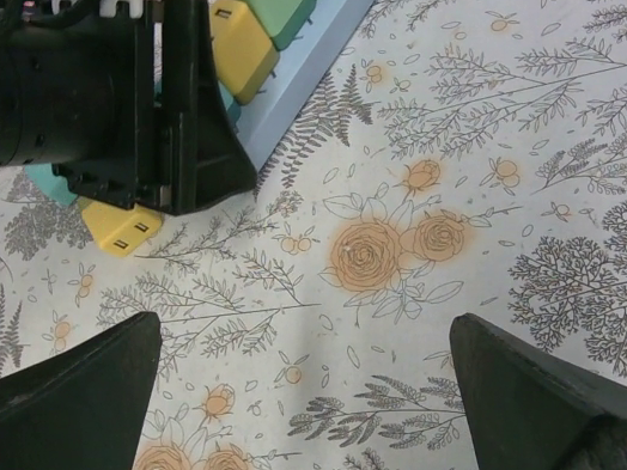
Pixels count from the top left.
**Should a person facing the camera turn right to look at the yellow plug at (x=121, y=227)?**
yes

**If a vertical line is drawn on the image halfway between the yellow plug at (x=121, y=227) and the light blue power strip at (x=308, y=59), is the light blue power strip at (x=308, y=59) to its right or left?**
right

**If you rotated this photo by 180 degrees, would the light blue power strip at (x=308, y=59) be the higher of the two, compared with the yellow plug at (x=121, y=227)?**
no

